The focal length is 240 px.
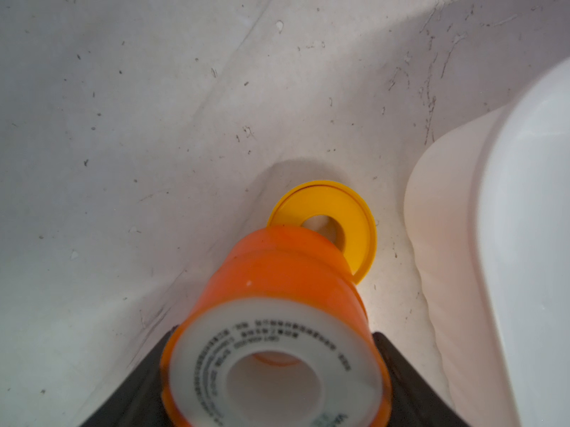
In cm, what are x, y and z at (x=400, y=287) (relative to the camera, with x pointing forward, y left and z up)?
(14.2, -6.8, -4.1)

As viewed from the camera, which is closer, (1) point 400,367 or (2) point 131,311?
(1) point 400,367

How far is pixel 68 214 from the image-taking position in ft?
0.425

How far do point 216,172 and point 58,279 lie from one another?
0.103 metres

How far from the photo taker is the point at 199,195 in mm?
133

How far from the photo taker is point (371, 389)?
6.6 centimetres

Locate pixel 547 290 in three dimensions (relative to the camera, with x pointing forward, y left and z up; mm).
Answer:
(145, -158, -43)

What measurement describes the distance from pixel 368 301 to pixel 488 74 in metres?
0.140

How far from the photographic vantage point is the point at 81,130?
126mm

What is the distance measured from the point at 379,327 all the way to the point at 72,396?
0.596 ft

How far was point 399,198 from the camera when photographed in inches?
5.45

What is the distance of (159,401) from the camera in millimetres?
62

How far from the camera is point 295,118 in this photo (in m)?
0.132

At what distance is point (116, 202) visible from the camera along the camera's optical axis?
0.130 m

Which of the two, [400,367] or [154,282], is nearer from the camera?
[400,367]

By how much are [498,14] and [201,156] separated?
0.597 feet

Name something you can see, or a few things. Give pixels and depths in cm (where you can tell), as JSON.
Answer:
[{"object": "orange spool", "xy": [281, 273]}, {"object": "yellow spool", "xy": [321, 207], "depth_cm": 12.0}]
